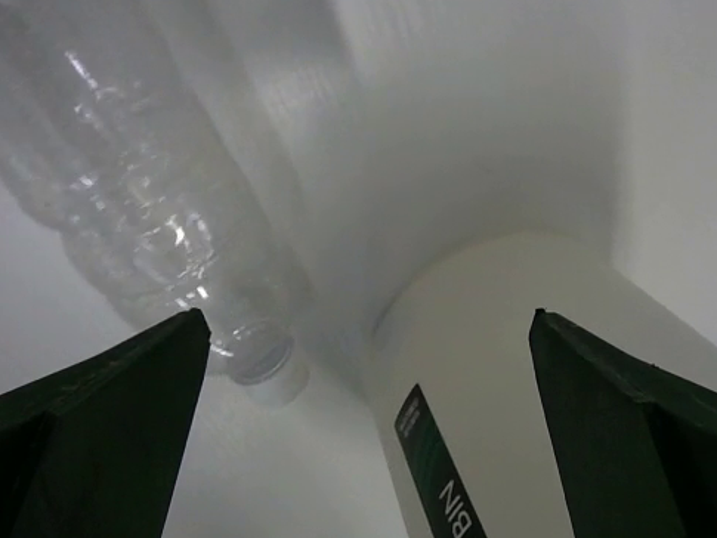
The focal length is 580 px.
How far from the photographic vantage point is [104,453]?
0.100 metres

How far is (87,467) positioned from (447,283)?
20.9 cm

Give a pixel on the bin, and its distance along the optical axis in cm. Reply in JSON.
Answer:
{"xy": [498, 368], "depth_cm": 22.6}

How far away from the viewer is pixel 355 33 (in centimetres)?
22.4

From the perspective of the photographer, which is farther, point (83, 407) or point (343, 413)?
point (343, 413)

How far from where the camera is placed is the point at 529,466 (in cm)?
19.3

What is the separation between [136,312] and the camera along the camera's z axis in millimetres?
269

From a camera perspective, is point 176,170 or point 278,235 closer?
point 176,170

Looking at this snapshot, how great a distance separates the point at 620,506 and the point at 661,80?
25.2 cm

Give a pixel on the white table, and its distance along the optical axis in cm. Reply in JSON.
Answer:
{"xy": [284, 516], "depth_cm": 38.7}

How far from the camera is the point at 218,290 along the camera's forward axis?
275mm

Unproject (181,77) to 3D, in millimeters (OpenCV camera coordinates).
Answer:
(-66, -72, 217)

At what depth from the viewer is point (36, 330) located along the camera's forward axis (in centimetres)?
26.0

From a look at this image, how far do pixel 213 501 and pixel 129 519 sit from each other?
27.0cm

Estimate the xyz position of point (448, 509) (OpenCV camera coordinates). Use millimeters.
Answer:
(32, 85, 205)

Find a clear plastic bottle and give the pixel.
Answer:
(107,176)

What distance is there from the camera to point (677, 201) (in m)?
0.326

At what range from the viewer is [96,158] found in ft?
0.741

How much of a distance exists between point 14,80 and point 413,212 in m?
0.168

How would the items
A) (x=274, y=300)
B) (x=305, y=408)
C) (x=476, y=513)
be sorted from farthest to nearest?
(x=305, y=408), (x=274, y=300), (x=476, y=513)

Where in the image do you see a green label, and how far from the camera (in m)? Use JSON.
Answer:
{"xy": [439, 523], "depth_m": 0.206}
